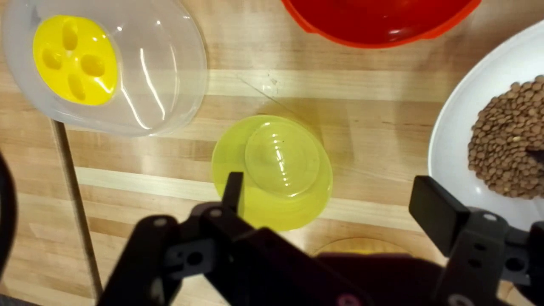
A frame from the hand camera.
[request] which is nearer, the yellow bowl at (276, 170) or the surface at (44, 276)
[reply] yellow bowl at (276, 170)
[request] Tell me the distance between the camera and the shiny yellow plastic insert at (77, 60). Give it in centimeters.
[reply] 30.8
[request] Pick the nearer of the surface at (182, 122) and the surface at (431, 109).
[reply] surface at (431, 109)
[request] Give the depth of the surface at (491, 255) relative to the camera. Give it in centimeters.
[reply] 8.9
